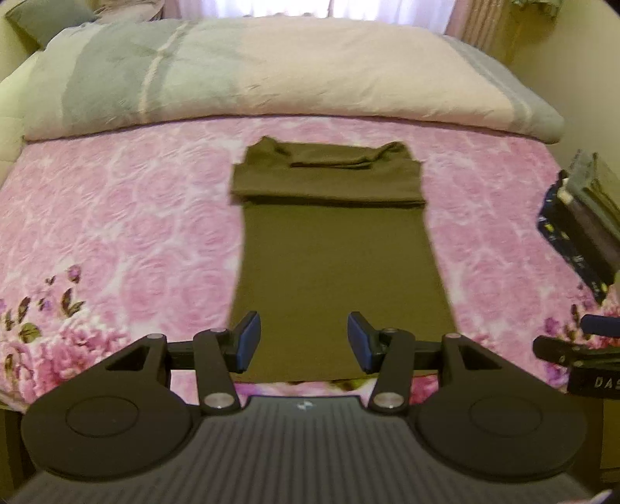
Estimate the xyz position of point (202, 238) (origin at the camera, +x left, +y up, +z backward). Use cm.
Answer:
(18.8, 1.9, -51.2)

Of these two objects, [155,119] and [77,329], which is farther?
[155,119]

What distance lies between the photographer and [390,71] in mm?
719

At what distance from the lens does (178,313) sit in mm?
434

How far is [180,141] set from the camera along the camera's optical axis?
25.65 inches

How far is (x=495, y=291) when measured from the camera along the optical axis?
48.3 centimetres

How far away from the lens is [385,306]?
461 millimetres

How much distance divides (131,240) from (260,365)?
348 millimetres

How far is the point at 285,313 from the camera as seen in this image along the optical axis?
0.45 m

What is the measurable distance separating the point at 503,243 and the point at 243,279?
0.56m

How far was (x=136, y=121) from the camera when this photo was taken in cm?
65.9

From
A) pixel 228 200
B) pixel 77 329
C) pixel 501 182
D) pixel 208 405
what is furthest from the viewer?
pixel 501 182

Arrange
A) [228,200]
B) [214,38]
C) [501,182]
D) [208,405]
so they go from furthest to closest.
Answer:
[214,38] > [501,182] > [228,200] > [208,405]

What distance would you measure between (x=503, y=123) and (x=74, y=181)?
1315mm

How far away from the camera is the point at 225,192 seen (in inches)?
22.55

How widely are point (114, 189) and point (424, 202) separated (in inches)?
27.59

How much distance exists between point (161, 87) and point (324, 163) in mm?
509

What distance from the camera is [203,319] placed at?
1.422 feet

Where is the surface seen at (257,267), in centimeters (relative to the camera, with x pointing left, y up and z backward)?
(8.0, -3.2, -48.5)

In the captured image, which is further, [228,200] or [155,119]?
[155,119]

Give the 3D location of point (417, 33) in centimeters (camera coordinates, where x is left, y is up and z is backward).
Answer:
(-50.2, 95.6, -95.0)

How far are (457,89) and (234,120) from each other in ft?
2.24

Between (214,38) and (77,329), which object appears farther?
(214,38)
